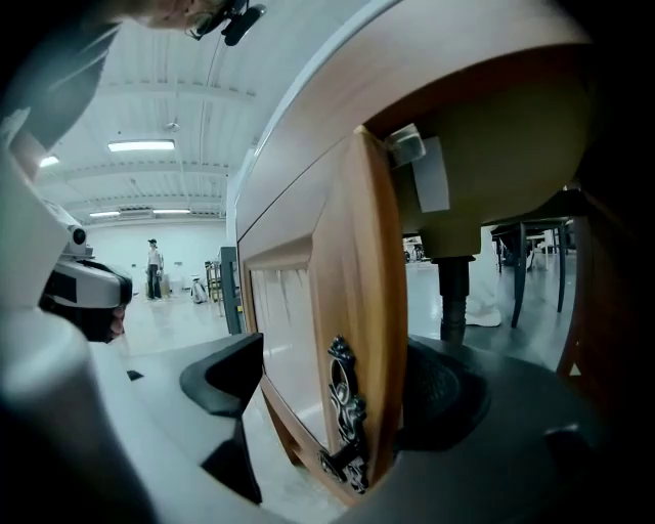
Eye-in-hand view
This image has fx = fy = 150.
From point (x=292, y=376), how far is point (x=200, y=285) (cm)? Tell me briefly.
Point (x=200, y=285) lies at a distance from point (x=292, y=376) of about 356.1 cm.
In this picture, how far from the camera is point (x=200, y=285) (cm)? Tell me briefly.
In this image, the depth of point (x=200, y=285) is roughly 264.3 cm.
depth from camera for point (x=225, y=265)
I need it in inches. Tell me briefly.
In camera coordinates, point (x=225, y=265) has a depth of 30.3 in.
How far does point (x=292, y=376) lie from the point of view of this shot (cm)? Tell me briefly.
In camera coordinates, point (x=292, y=376) has a depth of 13.2 cm.
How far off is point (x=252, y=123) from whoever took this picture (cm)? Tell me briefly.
The depth of point (x=252, y=123) is 163.6 cm.
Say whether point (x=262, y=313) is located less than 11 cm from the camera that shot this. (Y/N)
N
